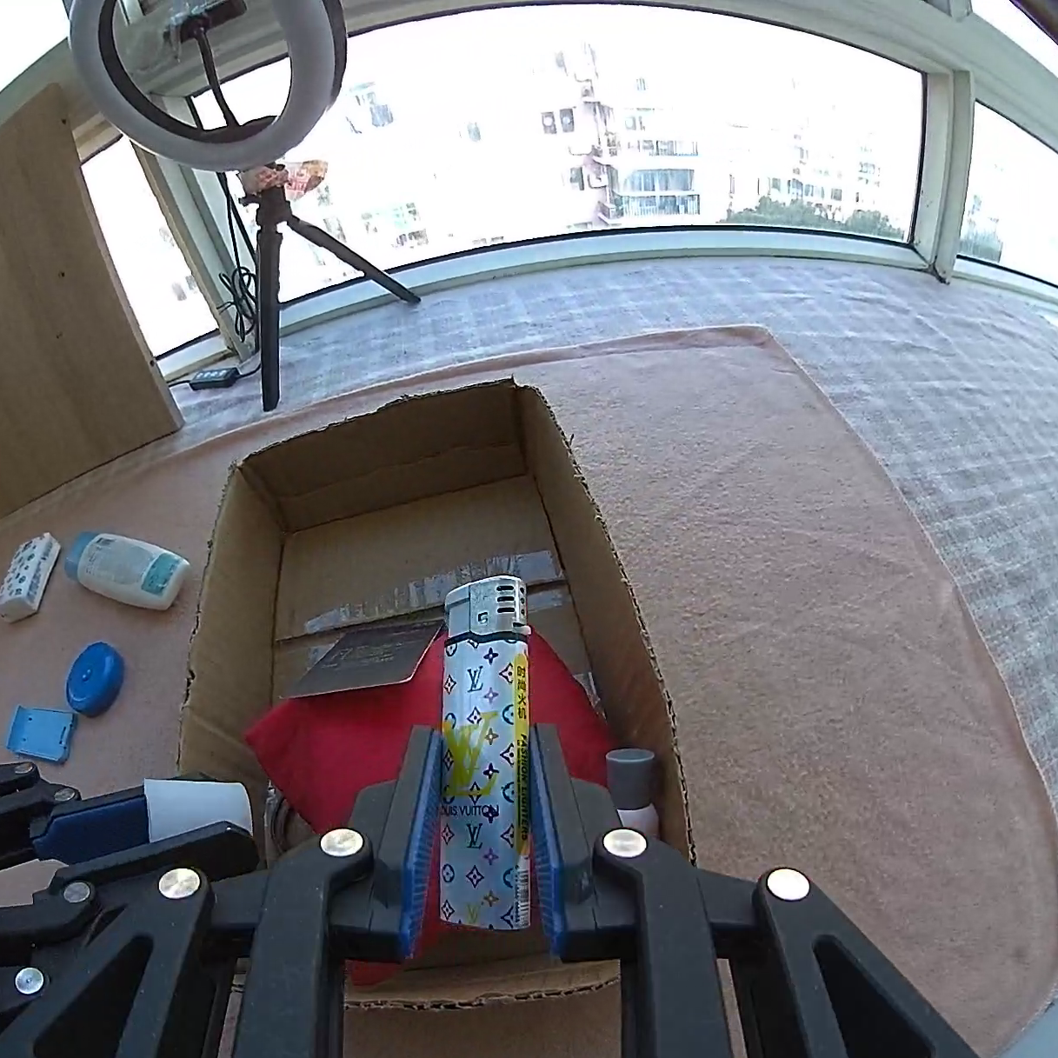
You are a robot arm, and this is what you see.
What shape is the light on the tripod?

The light is shaped like a ring.

If I'm looking through this camera, how far away is the small patterned white pack near (29, 576), in centimetres? Leave out the unit.

33.8

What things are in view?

Cardboard box, lighter, red cloth, dark card, white bottle, patterned white pack, blue round object, blue square object, grey-capped item, ring light, tripod, wooden board, gripper

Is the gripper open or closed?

Closed on a lighter

Tell me if the tall patterned lighter near (485, 763) is wider than 4 cm.

no

